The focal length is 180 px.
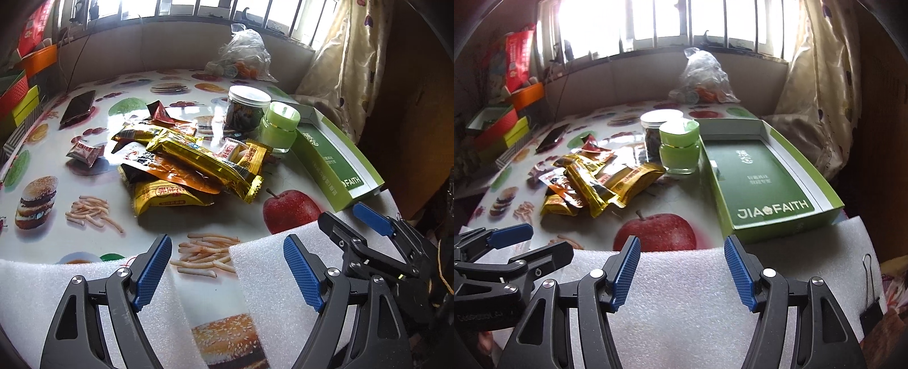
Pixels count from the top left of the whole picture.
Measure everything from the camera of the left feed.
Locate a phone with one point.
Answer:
(78, 106)

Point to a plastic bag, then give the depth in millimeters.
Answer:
[244, 59], 446 millimeters

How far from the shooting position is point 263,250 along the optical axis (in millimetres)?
150

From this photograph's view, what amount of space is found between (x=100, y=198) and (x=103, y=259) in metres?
0.069

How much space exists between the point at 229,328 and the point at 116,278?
0.097 meters

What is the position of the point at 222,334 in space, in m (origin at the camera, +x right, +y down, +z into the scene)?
(-0.003, 0.112, 0.103)

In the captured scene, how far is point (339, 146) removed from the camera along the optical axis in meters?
0.312

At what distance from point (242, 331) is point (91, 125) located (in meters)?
0.362

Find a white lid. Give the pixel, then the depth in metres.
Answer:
[250,94], 0.244 metres

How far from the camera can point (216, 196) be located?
18.6cm

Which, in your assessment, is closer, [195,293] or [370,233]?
[195,293]

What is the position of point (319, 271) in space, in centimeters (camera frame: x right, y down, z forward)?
(4.7, 4.1, 7.2)

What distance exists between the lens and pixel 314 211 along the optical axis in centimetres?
19.8

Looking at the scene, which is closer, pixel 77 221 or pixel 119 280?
pixel 119 280

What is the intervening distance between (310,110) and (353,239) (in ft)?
1.165

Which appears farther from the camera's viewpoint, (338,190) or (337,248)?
(338,190)

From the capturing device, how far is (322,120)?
13.33 inches

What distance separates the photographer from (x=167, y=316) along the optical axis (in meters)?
0.103

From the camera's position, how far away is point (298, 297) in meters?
0.125

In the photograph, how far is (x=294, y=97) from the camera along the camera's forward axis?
2.192 feet
